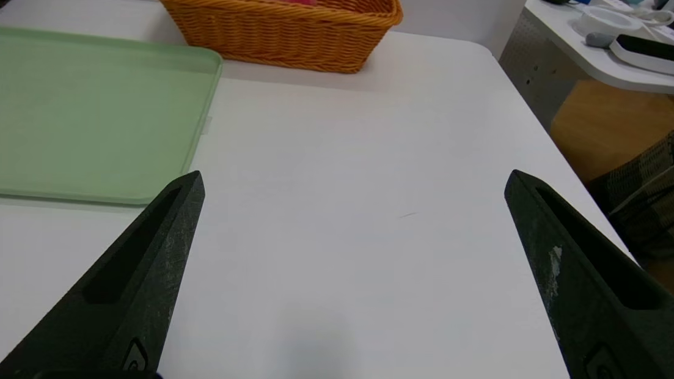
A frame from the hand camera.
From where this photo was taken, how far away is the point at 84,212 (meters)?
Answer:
Roughly 0.301 m.
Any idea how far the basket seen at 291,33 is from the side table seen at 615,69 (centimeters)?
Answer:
Looks like 55.2 cm.
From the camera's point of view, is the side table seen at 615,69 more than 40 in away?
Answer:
no
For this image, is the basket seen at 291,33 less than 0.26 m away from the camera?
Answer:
no
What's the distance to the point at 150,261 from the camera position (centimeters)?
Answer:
The point at 150,261 sits about 8.0 cm away.
